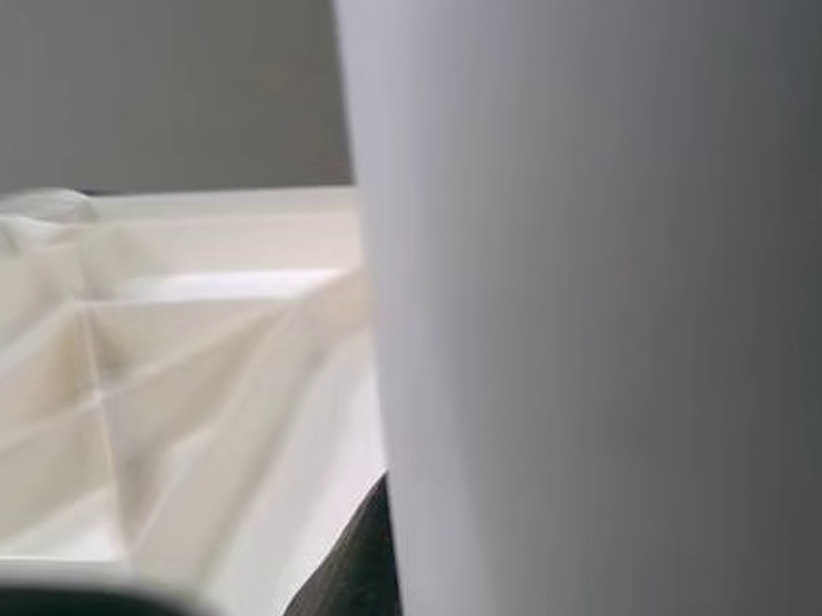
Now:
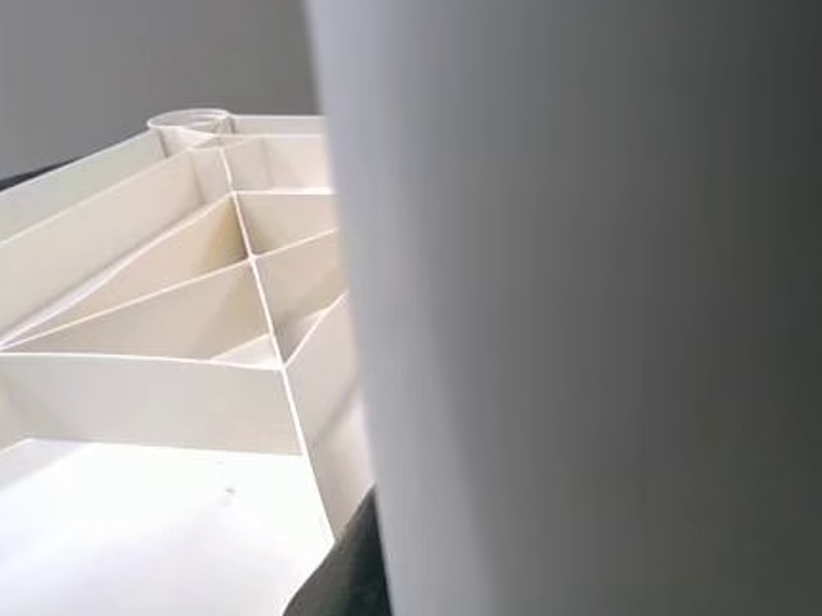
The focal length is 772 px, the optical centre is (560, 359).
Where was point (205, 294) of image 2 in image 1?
[36, 450]
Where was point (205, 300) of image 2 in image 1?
[36, 457]
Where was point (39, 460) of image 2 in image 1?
out of view
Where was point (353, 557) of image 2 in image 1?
on the gripper
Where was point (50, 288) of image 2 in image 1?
out of view
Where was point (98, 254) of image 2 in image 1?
out of view
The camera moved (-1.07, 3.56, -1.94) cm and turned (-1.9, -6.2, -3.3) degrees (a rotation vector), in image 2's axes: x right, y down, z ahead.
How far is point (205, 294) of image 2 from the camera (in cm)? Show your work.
Match in image 1: (36, 450)
Lens distortion: small
With the camera's turn undone = (36, 450) rotated by (1.9, 6.2, 3.3) degrees = (148, 393)
Disparity in y = 393 − 294 = 99 px
Pixels from centre = 393 − 359 = 34 px
Depth = (focal length × move down − pixels from centre × move ahead) / disparity = (772 × 3.56 − 34 × (-1.94)) / 99 = (2748.32 − (-65.96)) / 99 = 2814.28 / 99 = 28.4 cm
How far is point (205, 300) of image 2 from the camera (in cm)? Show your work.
Match in image 1: (36, 457)
Lens distortion: small
With the camera's turn undone = (36, 457) rotated by (1.9, 6.2, 3.3) degrees = (148, 400)
Disparity in y = 400 − 300 = 100 px
Pixels from centre = 400 − 359 = 41 px
Depth = (focal length × move down − pixels from centre × move ahead) / disparity = (772 × 3.56 − 41 × (-1.94)) / 100 = (2748.32 − (-79.54)) / 100 = 2827.86 / 100 = 28.3 cm
